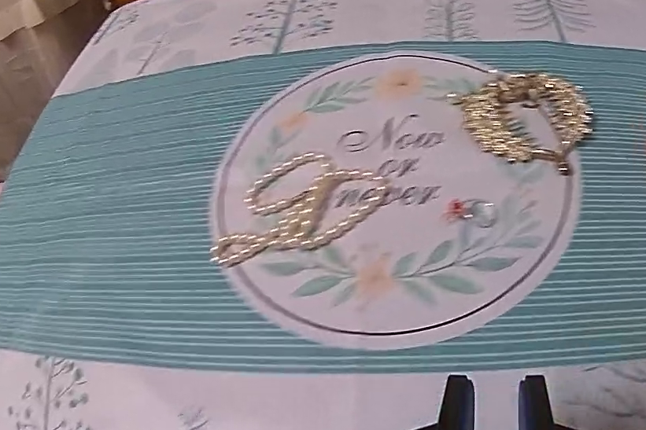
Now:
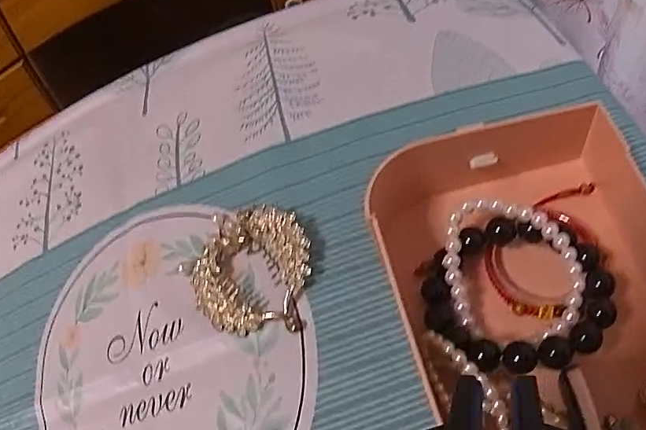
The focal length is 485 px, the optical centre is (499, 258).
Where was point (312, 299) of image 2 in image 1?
[581, 155]
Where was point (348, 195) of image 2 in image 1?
[618, 95]
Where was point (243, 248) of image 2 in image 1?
[519, 100]
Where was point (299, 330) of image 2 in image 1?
[566, 174]
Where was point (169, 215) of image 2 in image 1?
[437, 58]
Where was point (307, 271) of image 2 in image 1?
[585, 131]
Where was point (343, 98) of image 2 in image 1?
[611, 31]
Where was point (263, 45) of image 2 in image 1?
out of view
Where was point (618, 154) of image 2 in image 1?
out of view
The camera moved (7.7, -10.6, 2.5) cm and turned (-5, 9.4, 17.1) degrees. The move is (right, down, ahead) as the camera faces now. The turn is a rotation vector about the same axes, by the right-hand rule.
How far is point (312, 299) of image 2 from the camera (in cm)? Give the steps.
Same point in image 1: (581, 155)
Lens distortion: too large to triangulate
Estimated depth ≈ 23.6 cm
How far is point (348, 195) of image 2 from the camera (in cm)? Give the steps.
Same point in image 1: (618, 95)
Lens distortion: too large to triangulate
Estimated depth ≈ 26.7 cm
